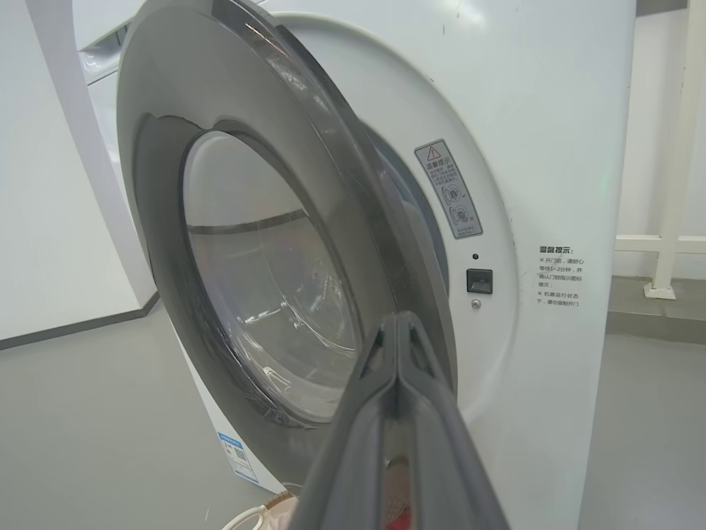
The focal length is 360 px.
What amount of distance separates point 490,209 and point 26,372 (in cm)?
194.4

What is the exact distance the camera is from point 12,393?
134.4 centimetres

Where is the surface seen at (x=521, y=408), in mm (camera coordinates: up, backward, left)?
(-135, -314, -158)

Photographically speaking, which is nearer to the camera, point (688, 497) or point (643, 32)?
point (688, 497)

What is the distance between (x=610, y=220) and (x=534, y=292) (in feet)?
0.246

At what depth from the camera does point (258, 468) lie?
0.663m

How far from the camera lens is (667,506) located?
518 mm

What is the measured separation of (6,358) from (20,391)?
437 millimetres

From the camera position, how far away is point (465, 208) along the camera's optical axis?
30.8 cm

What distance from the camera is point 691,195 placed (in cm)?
97.3

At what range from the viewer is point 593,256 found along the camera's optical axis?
24.7 cm

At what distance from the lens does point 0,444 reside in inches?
41.44

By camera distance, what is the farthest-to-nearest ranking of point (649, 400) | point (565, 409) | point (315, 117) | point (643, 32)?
point (643, 32) > point (649, 400) > point (565, 409) > point (315, 117)

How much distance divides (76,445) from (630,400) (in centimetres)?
143.7

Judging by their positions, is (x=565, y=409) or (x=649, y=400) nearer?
(x=565, y=409)

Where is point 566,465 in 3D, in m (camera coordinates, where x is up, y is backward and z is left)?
(-0.190, -0.307, -0.202)

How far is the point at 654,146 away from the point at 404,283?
4.125 ft

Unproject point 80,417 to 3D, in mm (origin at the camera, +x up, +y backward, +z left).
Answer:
(-471, -1130, 844)

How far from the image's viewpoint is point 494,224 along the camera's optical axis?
295 mm

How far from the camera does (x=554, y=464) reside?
31.3 cm

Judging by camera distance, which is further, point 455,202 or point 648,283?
point 648,283

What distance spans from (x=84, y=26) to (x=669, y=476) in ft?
3.730

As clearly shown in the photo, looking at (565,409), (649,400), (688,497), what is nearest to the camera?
(565,409)
